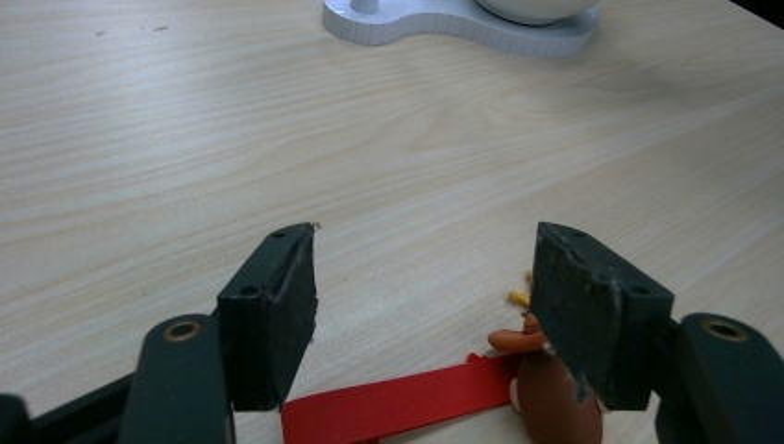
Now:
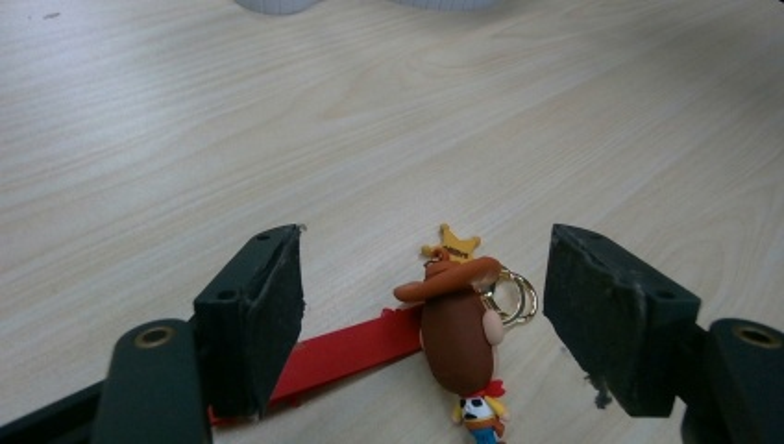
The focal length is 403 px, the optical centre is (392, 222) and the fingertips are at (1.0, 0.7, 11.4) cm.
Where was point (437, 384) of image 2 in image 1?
[528, 442]
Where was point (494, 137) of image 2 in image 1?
[579, 186]
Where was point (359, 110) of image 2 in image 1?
[445, 144]
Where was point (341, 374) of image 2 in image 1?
[424, 422]
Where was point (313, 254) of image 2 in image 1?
[397, 286]
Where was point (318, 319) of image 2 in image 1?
[402, 356]
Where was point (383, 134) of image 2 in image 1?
[469, 171]
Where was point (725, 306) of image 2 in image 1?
out of view
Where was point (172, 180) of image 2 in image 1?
[261, 195]
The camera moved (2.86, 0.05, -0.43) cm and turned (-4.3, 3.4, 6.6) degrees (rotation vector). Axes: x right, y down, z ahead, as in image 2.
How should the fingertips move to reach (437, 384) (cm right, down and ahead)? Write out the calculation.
In image 1: (528, 442)
Lens distortion: small
Corrected for the turn = (528, 442) rotated by (4.3, -3.4, -6.6) degrees = (519, 386)
Disparity in x = 519 - 437 = 82 px
Pixels from centre = 519 - 392 = 127 px
Depth = (focal length * move right - pixels from centre * move ahead) / disparity = (403 * 2.86 - 127 * (-0.43)) / 82 = (1152.58 - (-54.61)) / 82 = 1207.19 / 82 = 14.7 cm
Right of the camera = (x - centre x) * depth / focal length = (437 - 392) * 14.7 / 403 = 1.6 cm
Down from the camera = (y - centre y) * depth / focal length = (384 - 222) * 14.7 / 403 = 5.9 cm
Offset = (right, down, depth) - fingertips = (1.6, 5.9, 14.7) - (1.0, 0.7, 11.4) = (0.6, 5.2, 3.3) cm
Between the fingers? no
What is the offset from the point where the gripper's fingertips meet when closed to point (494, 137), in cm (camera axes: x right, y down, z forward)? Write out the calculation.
In image 1: (579, 186)
Lens distortion: small
Corrected for the turn = (579, 186) rotated by (4.3, -3.4, -6.6) degrees = (546, 137)
Disparity in x = 546 - 494 = 52 px
Pixels from centre = 546 - 392 = 154 px
Depth = (focal length * move right - pixels from centre * move ahead) / disparity = (403 * 2.86 - 154 * (-0.43)) / 52 = (1152.58 - (-66.22)) / 52 = 1218.8 / 52 = 23.4 cm
Right of the camera = (x - centre x) * depth / focal length = (494 - 392) * 23.4 / 403 = 5.9 cm
Down from the camera = (y - centre y) * depth / focal length = (137 - 222) * 23.4 / 403 = -4.9 cm
Offset = (right, down, depth) - fingertips = (5.9, -4.9, 23.4) - (1.0, 0.7, 11.4) = (4.9, -5.6, 12.0) cm
Between the fingers? no
